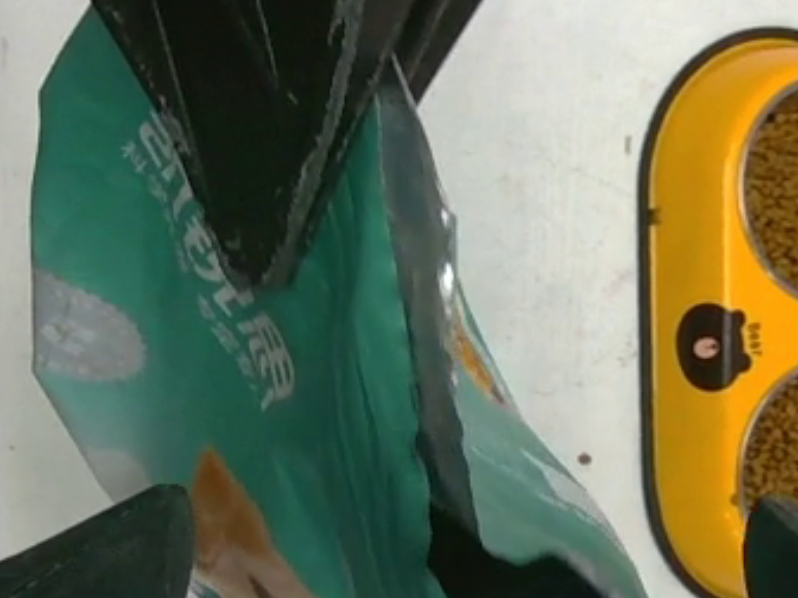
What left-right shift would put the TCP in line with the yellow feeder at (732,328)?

Right 14.6 cm

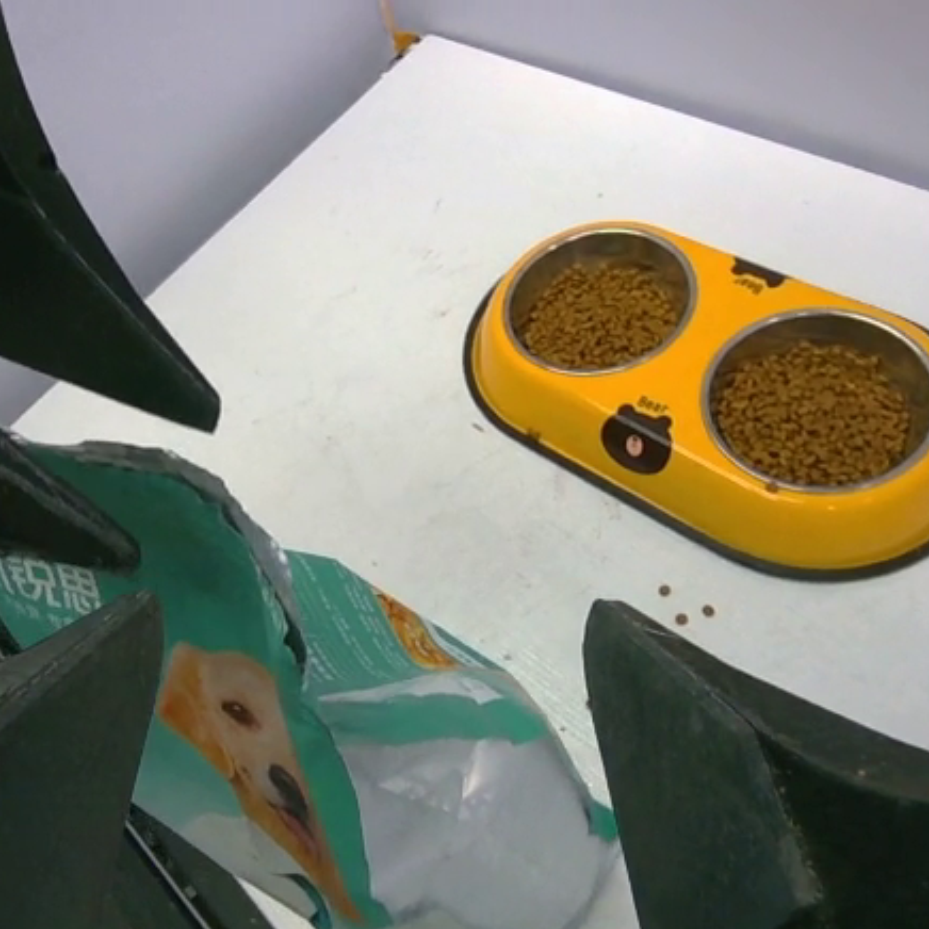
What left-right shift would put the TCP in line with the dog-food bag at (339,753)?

Left 1.1 cm

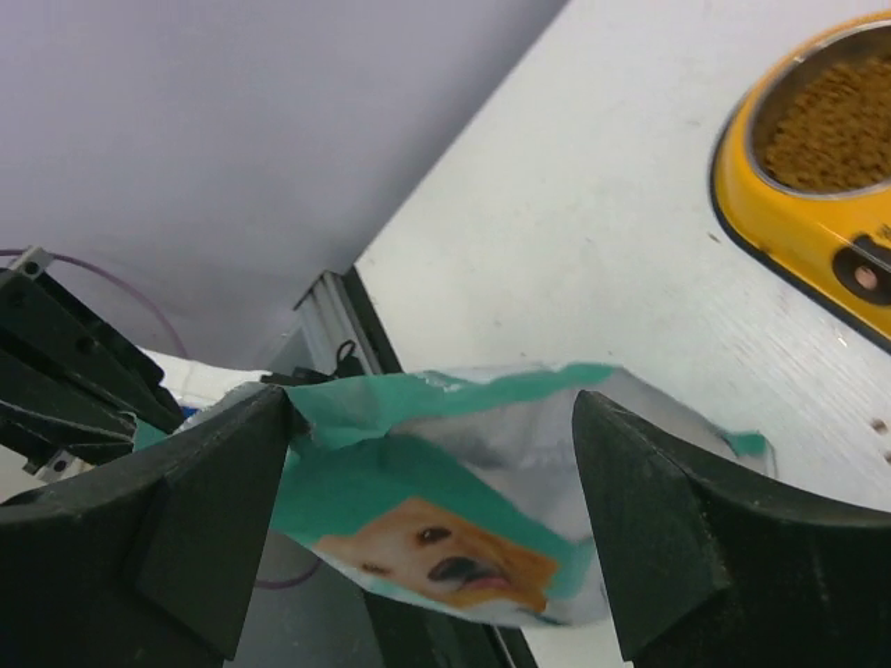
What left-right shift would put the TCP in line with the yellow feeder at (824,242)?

Right 26.8 cm

